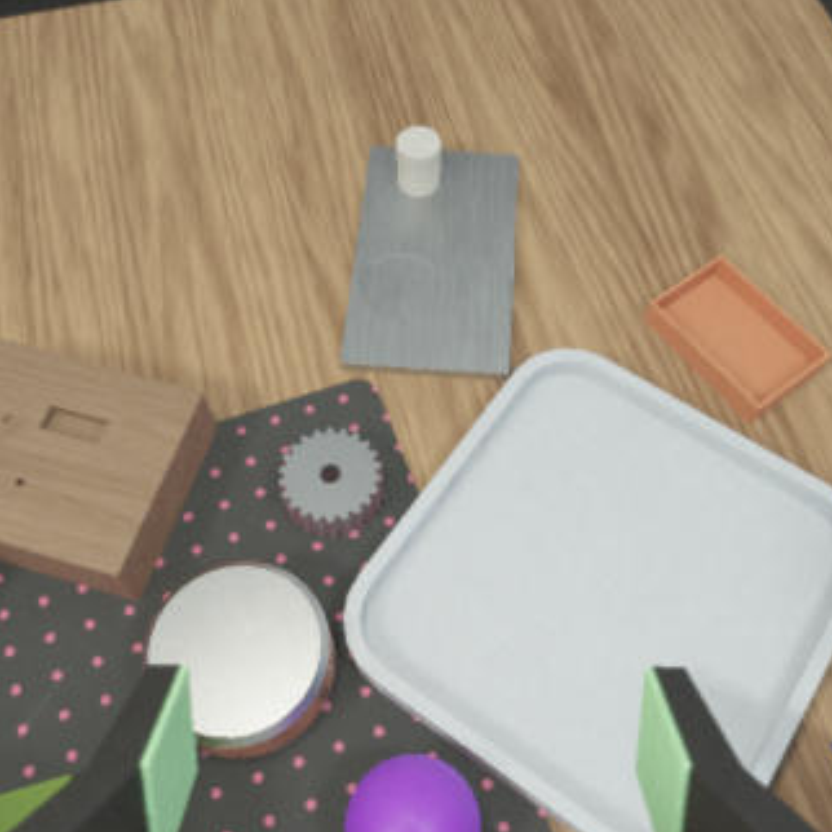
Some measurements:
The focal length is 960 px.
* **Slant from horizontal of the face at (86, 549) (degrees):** 1
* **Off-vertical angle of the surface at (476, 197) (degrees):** 90
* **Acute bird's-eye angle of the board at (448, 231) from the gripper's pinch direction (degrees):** 86
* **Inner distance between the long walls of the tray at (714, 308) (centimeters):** 5
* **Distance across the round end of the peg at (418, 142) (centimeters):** 3
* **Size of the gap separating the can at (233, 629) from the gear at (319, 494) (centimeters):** 3
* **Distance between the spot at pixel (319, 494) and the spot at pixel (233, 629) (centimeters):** 8
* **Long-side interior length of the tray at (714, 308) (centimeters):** 8
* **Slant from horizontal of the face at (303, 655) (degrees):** 1
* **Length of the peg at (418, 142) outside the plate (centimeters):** 3
